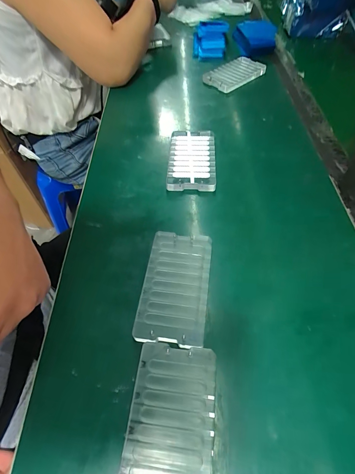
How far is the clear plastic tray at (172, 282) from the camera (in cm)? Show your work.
Edges: (176, 234), (165, 342)
Real span ≈ 11.5 cm
Span in pixels = sqrt((176 - 165)^2 + (342 - 234)^2) = 109 px
Focal length ≈ 270 px
Distance from the camera = focal length * real span / span in pixels = 270 * 11.5 / 109 = 28.5 cm
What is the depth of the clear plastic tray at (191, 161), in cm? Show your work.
Edges: (191, 132), (191, 190)
Real span ≈ 8.6 cm
Span in pixels = 190 - 132 = 58 px
Distance from the camera = focal length * real span / span in pixels = 270 * 8.6 / 58 = 40.0 cm
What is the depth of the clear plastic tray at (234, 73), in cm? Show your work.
Edges: (202, 82), (266, 65)
Real span ≈ 13.1 cm
Span in pixels = sqrt((266 - 202)^2 + (82 - 65)^2) = 66 px
Distance from the camera = focal length * real span / span in pixels = 270 * 13.1 / 66 = 53.6 cm
